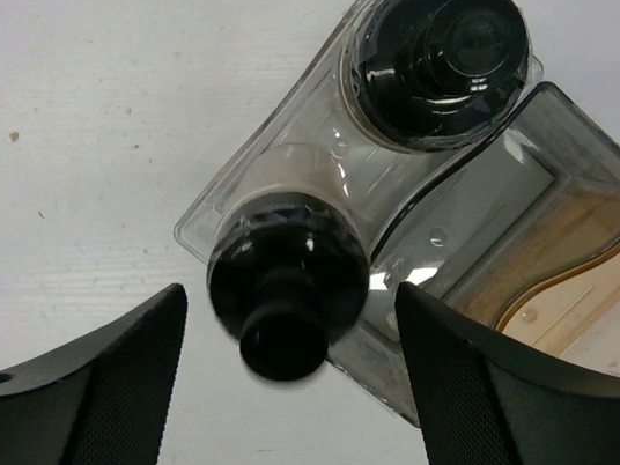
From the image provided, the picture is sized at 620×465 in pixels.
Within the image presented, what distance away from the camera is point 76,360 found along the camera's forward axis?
0.085 m

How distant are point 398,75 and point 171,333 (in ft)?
0.333

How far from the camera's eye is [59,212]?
26.2 centimetres

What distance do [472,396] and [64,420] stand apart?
0.237 ft

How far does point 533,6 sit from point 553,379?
0.236 metres

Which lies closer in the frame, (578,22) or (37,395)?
(37,395)

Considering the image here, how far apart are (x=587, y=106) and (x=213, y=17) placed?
0.212 meters

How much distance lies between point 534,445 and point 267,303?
6.9 cm

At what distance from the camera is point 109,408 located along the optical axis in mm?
87

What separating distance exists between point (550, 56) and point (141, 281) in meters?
0.267

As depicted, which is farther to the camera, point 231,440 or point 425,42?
point 231,440

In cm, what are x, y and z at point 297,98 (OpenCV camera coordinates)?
(-0.7, -7.4, 24.9)

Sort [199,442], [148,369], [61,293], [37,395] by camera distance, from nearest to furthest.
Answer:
[37,395], [148,369], [61,293], [199,442]

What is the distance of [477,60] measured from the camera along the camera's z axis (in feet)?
0.377

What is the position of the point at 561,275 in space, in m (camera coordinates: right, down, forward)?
(0.124, 0.021, 0.227)

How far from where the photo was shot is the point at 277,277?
0.408ft

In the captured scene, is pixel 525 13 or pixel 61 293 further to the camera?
pixel 61 293

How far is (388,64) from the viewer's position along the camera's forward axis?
13.6 cm

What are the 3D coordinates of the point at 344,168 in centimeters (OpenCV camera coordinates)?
(1.9, -3.7, 26.1)

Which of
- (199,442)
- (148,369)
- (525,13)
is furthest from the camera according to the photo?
(199,442)

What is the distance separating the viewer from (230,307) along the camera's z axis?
0.452 feet

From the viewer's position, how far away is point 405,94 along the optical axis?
0.450ft

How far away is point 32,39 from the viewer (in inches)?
9.32
